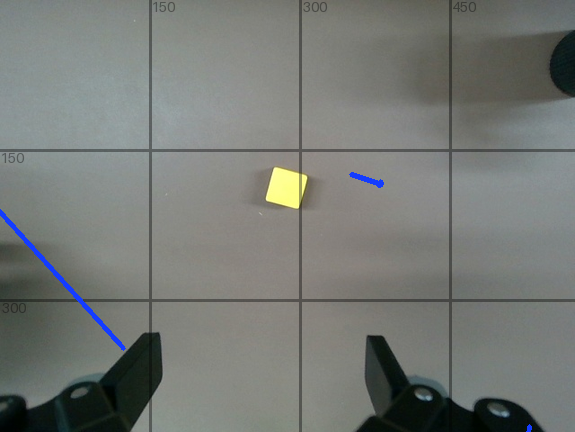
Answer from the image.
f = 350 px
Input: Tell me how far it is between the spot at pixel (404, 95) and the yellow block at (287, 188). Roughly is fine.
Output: 9 inches
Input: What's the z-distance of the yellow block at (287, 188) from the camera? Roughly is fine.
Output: 20 inches
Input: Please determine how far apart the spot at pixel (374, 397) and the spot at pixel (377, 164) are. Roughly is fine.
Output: 18 inches
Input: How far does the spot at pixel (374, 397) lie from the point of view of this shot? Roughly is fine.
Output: 5 inches
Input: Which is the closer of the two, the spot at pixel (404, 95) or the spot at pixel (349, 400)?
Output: the spot at pixel (404, 95)
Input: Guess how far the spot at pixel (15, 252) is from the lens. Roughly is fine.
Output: 22 inches
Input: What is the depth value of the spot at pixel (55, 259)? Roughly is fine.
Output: 22 inches
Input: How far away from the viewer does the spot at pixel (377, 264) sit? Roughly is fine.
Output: 22 inches
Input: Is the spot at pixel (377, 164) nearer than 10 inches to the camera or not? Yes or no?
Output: no
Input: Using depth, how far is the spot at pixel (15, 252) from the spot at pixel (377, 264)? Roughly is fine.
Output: 23 inches
